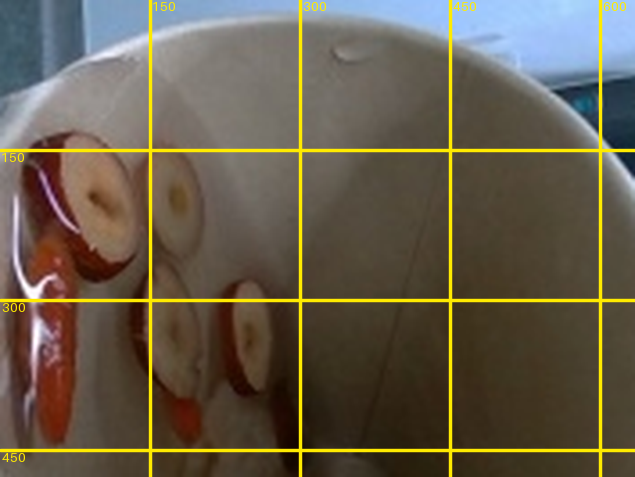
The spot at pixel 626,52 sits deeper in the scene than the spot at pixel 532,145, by 1492mm.
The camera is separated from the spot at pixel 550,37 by 1469mm.
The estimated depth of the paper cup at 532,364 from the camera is 99mm.
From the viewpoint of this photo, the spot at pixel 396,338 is 131mm away.
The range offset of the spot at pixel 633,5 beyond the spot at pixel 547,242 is 1256mm.
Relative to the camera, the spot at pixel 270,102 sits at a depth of 110mm.
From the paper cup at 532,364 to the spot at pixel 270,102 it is 49mm.
